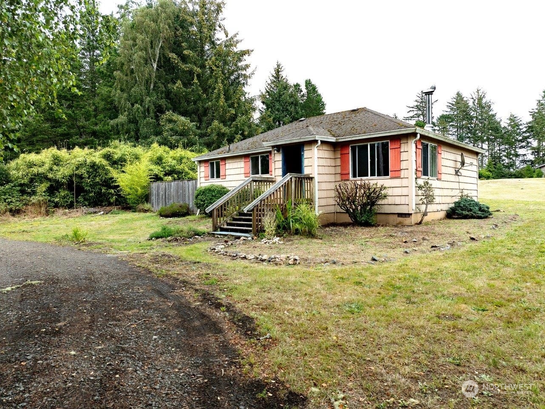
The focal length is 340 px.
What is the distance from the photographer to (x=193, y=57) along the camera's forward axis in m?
28.7

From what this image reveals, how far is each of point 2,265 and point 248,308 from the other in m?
5.76

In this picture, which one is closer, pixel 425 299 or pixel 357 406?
pixel 357 406

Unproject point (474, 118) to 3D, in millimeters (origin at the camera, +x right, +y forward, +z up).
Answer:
(27104, 45204, 11488)

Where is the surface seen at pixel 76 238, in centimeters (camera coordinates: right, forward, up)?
(-564, 966, -97)

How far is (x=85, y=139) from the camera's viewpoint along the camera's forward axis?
28147mm

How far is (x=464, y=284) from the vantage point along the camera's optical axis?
15.5 ft

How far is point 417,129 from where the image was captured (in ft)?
33.9

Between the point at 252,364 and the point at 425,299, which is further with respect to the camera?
the point at 425,299

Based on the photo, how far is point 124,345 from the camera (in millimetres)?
3112

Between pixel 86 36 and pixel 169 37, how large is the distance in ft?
81.8

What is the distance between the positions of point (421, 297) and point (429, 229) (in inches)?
250

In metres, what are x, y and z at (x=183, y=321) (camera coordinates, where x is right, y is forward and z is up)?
(-0.99, 3.73, -1.29)

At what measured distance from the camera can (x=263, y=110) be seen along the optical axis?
3369 cm

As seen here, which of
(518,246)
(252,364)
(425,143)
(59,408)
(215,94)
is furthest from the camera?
(215,94)

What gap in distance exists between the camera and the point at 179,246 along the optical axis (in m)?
8.54

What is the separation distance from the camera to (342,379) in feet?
8.34

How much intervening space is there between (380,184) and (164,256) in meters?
7.49

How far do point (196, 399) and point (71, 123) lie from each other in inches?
1255

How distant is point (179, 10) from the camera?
2904cm

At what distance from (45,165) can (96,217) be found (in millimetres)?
4963

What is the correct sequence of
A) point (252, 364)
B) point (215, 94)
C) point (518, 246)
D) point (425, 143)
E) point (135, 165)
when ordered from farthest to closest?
point (215, 94), point (135, 165), point (425, 143), point (518, 246), point (252, 364)

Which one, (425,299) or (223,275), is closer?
(425,299)
